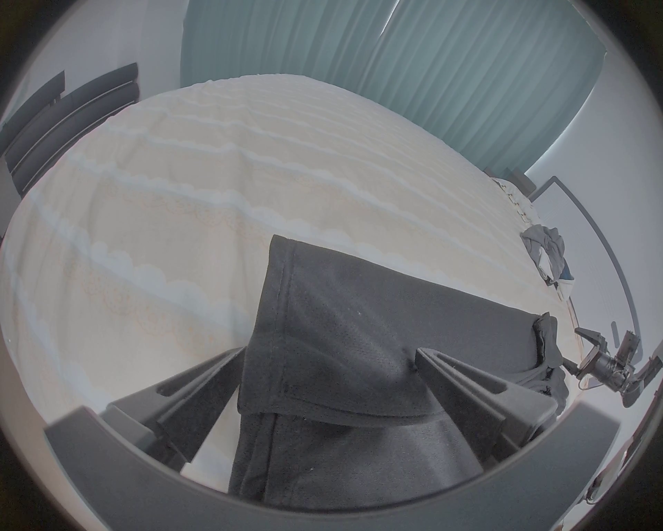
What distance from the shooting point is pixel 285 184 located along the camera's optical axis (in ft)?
0.501

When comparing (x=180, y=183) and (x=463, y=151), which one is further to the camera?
(x=463, y=151)

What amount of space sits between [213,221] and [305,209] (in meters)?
0.072

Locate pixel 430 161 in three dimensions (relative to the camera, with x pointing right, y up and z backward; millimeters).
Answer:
(259, 270, -389)

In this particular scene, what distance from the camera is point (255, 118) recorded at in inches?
8.35

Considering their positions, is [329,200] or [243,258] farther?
[329,200]

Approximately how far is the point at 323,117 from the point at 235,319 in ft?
1.286

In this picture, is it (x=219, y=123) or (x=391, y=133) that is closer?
(x=219, y=123)

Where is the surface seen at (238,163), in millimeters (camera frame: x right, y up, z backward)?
(-87, 97, -145)

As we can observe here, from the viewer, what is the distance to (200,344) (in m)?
0.073

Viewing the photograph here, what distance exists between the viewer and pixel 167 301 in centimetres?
7.5

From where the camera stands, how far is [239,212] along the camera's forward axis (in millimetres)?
118

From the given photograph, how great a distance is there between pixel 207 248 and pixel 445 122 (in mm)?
1731

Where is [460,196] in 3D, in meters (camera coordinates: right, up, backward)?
(0.290, 0.155, -0.332)

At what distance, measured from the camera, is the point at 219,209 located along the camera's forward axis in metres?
0.113

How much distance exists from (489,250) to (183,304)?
403mm

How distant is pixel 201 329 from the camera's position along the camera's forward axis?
0.250 feet

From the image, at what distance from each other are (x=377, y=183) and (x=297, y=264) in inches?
6.53

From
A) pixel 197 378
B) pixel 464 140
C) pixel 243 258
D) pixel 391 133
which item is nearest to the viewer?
pixel 197 378

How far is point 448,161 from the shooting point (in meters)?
0.520

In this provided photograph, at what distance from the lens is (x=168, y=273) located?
0.270 feet

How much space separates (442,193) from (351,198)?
9.18 inches

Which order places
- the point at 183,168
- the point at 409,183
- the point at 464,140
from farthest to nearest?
the point at 464,140, the point at 409,183, the point at 183,168
